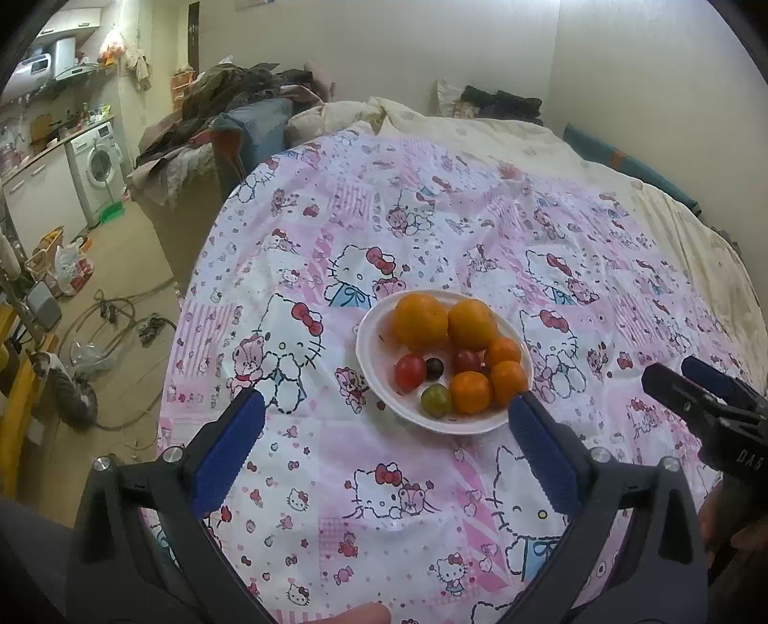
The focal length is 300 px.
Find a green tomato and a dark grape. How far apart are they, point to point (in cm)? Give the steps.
Green tomato: at (436, 401), depth ≈ 26.2 cm
Dark grape: at (434, 368), depth ≈ 30.3 cm
Gap in the image plane ≈ 2.3 cm
Depth gap = 30.3 − 26.2 = 4.1 cm
Straight-line distance = √(gap in the image plane² + depth gap²) = √(2.3² + 4.1²) = 4.7 cm
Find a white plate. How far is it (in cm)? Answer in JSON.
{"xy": [375, 358], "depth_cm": 30.5}
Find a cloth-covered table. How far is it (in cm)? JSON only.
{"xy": [432, 230], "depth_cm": 48.1}
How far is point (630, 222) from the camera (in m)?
0.643
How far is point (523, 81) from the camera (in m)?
1.250
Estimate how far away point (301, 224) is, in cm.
45.1
